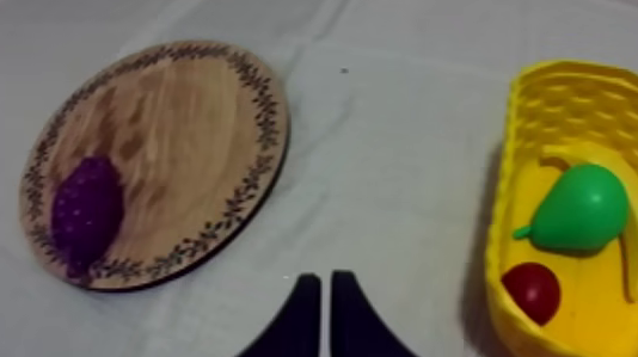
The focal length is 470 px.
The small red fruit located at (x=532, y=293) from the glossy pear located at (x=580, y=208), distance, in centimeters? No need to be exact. 7
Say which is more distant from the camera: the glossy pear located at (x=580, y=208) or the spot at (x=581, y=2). spot at (x=581, y=2)
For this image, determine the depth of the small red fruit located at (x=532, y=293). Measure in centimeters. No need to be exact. 28
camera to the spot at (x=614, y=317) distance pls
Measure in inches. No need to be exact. 12
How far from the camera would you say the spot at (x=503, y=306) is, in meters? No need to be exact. 0.23
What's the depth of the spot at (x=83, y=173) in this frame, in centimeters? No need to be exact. 38
